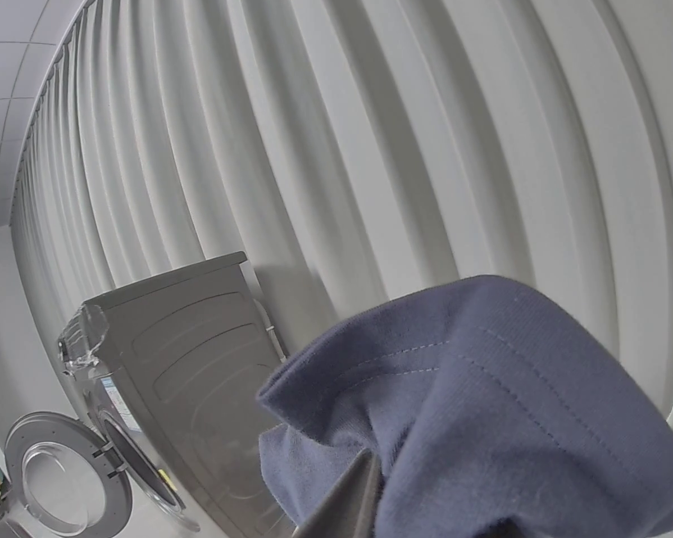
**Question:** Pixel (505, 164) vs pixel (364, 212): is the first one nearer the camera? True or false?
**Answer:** true

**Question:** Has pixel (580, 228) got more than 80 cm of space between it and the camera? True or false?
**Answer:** false

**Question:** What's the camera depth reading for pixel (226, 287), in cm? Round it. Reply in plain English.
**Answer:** The camera is 70 cm from pixel (226, 287).

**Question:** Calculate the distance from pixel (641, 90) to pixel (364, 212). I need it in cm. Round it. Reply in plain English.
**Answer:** The distance is about 75 cm.

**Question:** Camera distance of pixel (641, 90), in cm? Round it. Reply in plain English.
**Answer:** I'd estimate 36 cm.

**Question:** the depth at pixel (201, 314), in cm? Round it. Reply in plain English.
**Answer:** I'd say 62 cm.

